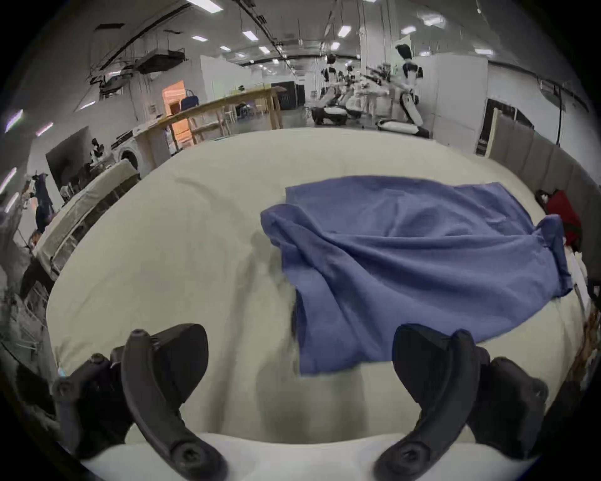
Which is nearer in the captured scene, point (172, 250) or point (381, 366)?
point (381, 366)

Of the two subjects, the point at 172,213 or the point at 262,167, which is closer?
the point at 172,213

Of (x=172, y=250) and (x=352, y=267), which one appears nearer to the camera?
(x=352, y=267)

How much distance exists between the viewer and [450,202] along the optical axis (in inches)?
9.50

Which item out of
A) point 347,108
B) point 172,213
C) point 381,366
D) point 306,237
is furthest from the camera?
point 347,108

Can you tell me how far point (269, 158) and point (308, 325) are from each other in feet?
1.472

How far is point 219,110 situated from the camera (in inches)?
80.00

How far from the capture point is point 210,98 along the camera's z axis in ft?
14.611

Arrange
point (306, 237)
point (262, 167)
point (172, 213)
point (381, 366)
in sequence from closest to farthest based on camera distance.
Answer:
point (381, 366) → point (306, 237) → point (172, 213) → point (262, 167)

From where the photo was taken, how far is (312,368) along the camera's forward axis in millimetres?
117

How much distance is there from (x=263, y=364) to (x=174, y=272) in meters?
0.168

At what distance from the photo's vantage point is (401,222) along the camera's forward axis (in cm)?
20.2

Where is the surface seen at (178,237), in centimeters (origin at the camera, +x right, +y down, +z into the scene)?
(-20.0, -0.6, 24.7)

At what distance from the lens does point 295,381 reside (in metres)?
0.113

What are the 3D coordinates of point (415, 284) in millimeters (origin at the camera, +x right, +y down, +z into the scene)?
(122, 46, 161)

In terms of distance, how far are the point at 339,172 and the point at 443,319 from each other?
33.1 centimetres

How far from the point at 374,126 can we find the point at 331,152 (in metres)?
3.441

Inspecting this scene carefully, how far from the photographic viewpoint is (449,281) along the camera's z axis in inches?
5.92

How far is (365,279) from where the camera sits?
0.531 ft

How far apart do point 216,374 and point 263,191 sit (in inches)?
11.48

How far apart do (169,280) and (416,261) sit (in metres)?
0.306

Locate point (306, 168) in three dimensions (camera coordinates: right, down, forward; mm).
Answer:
(14, -166, 386)

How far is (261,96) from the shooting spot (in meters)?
1.199
